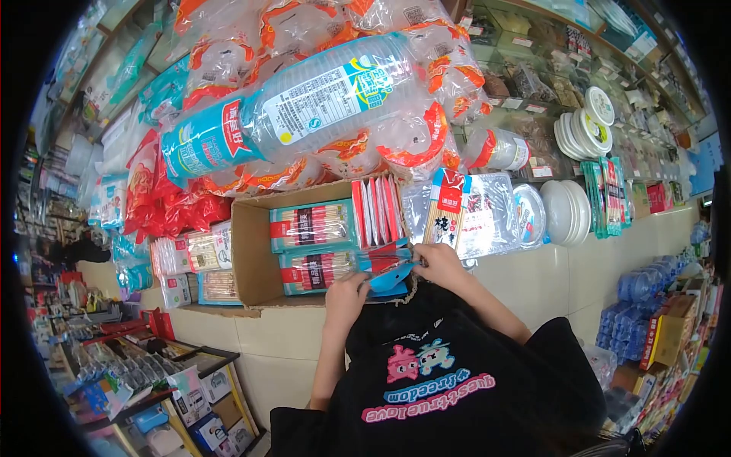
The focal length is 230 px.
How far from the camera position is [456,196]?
1.637 feet

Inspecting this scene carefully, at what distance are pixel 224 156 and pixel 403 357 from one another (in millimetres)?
397

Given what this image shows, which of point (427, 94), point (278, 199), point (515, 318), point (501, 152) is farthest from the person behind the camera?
point (278, 199)

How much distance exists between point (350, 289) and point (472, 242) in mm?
296

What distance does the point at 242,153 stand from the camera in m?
0.28

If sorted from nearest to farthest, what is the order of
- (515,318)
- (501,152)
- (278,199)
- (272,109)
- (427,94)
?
1. (272,109)
2. (515,318)
3. (427,94)
4. (501,152)
5. (278,199)

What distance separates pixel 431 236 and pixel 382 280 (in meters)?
0.16

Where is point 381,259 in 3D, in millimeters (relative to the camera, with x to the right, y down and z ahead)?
(15, 65, 428)

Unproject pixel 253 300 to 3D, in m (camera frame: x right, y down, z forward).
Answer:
(-0.291, 0.187, 0.496)

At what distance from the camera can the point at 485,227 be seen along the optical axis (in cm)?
50.1

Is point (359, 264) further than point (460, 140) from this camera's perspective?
No

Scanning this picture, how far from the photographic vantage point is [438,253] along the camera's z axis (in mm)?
378

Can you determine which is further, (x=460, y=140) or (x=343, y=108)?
(x=460, y=140)

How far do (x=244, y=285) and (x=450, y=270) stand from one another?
1.484ft

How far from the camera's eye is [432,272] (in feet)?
1.22

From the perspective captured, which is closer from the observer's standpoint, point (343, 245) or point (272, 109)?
point (272, 109)

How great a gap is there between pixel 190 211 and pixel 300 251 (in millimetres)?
346

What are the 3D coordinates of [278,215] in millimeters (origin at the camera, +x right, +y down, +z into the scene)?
(-269, -25, 629)

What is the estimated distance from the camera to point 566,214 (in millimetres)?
521

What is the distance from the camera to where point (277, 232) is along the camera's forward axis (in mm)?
618

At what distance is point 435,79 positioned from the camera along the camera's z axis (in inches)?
14.64

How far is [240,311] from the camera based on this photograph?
0.53 meters

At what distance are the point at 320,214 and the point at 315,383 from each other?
1.378ft
